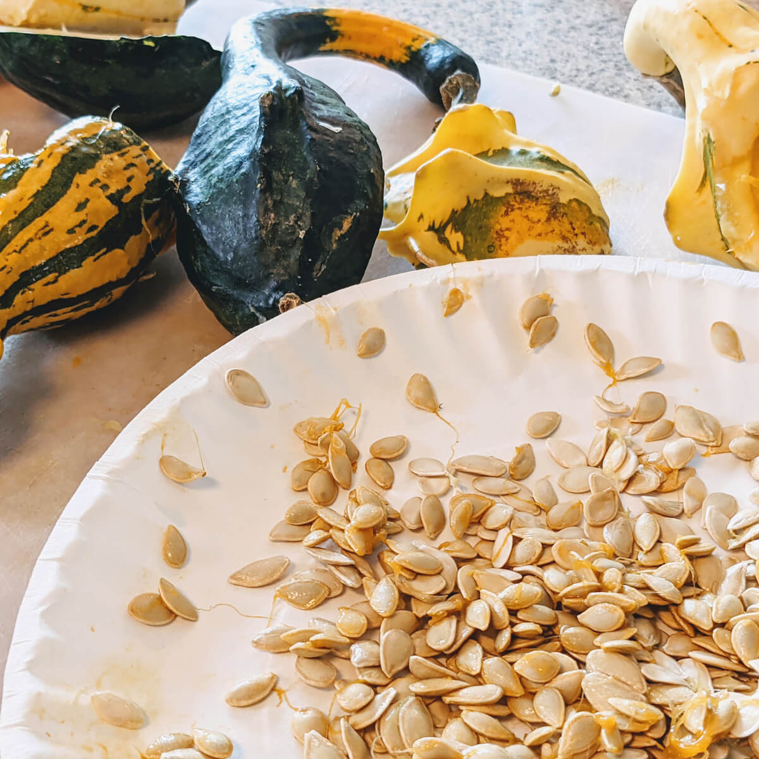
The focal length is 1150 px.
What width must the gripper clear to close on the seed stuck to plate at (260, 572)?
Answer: Around 0.7cm.
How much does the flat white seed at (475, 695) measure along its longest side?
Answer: Around 1.4cm.
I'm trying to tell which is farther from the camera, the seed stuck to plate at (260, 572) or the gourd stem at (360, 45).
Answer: The gourd stem.
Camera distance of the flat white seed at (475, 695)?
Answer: Around 27.5cm.
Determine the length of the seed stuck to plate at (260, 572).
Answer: Around 1.6cm.
